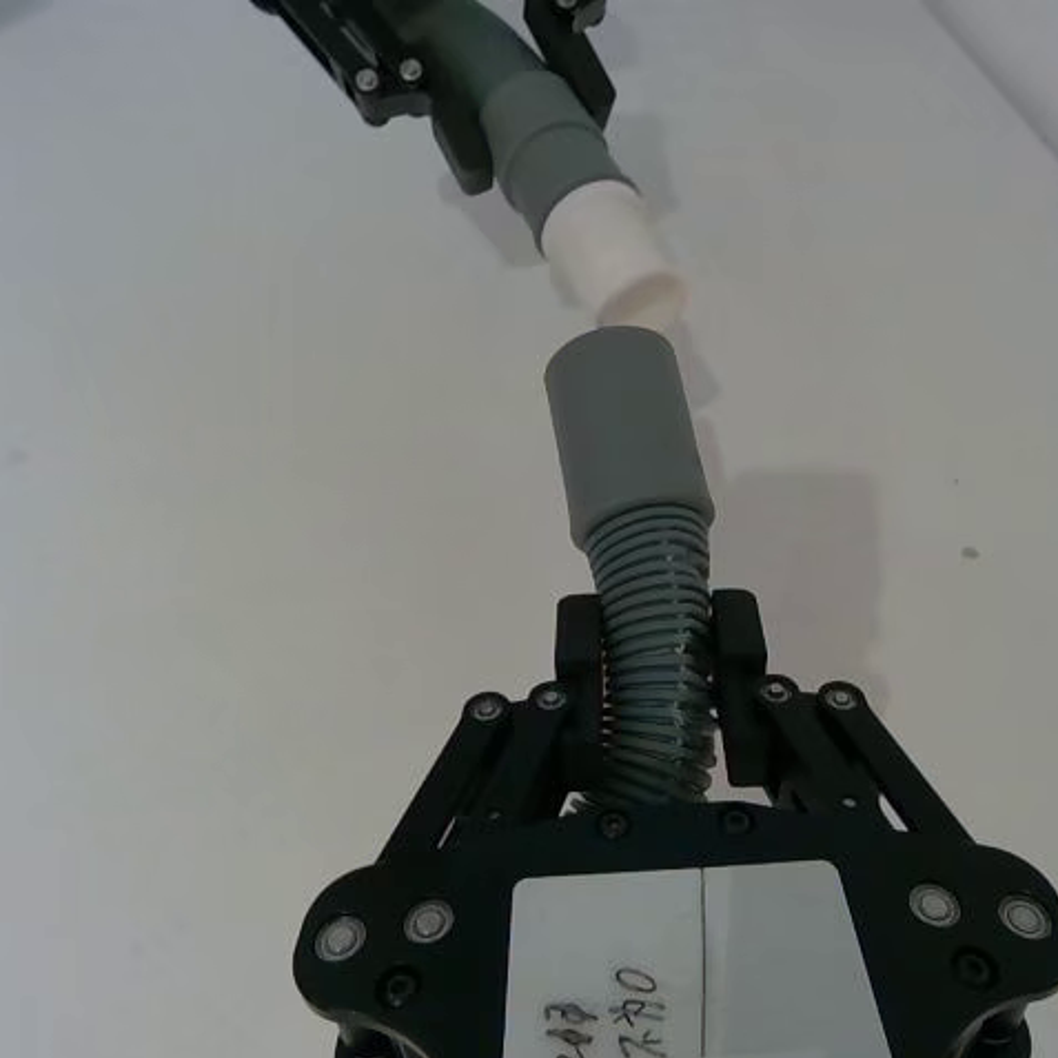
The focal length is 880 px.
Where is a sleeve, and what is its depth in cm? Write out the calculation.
Location: (622, 433)
Endpoints: (557, 449), (689, 417)
Span in the image = sqrt((689 - 557)**2 + (449 - 417)**2) = 136 px
Actual span ~ 2.7 cm
Depth = focal length * actual span / span in the image = 880 * 2.7 / 136 = 17.5 cm
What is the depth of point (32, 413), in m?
0.303
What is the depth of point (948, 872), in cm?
10.9
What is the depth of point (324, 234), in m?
0.342
